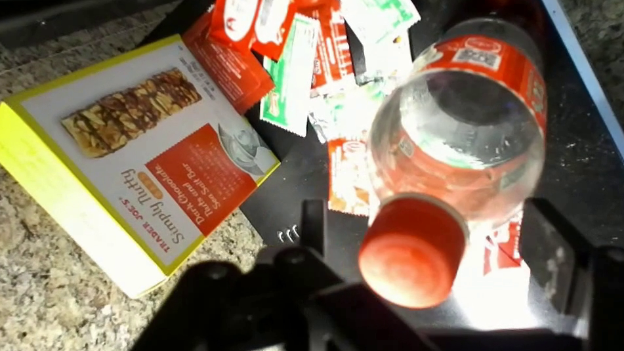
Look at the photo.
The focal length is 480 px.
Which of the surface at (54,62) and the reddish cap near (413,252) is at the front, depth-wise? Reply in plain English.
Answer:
Of the surface at (54,62) and the reddish cap near (413,252), the one in front from the camera's view is the reddish cap near (413,252).
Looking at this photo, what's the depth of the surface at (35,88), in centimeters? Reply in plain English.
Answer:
The surface at (35,88) lies at roughly 29.3 centimeters from the camera.
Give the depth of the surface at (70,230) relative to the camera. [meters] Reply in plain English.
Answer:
The distance between the lens and the surface at (70,230) is 0.313 meters.
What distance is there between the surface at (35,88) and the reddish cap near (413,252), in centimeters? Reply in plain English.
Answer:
The direct distance between the surface at (35,88) and the reddish cap near (413,252) works out to 26.0 centimeters.
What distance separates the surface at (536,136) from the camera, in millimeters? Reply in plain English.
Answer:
From the lens, the surface at (536,136) is about 173 millimeters away.
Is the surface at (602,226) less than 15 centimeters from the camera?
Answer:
no
